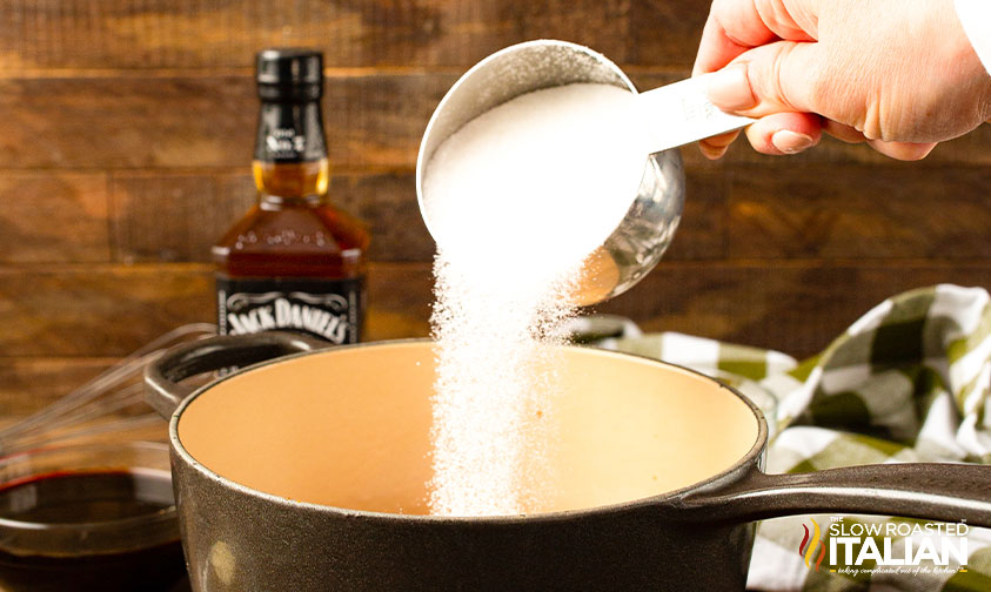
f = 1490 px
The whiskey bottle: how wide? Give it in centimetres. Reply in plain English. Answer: The whiskey bottle is roughly 6.6 cm across.
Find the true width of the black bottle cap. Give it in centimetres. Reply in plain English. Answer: From the image, the width of the black bottle cap is estimated at 3.0 cm.
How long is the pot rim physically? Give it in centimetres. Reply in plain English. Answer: The overall length of the pot rim works out to 17.3 cm.
